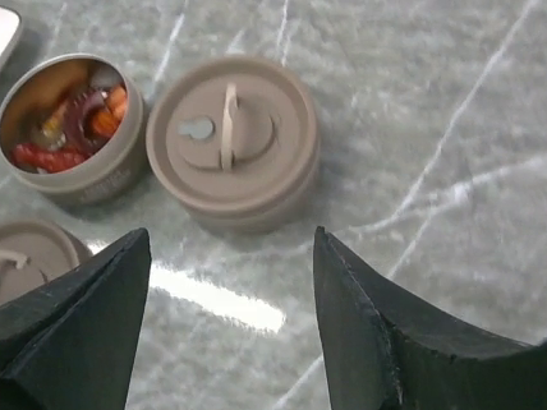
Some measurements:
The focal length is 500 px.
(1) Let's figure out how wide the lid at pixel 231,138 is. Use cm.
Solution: 11.3 centimeters, roughly.
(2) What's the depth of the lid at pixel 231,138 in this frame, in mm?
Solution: 331 millimeters, roughly.
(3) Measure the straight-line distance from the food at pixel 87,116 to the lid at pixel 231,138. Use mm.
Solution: Roughly 132 millimeters in a straight line.
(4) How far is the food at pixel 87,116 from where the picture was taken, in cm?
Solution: The camera is 39.3 centimeters from the food at pixel 87,116.
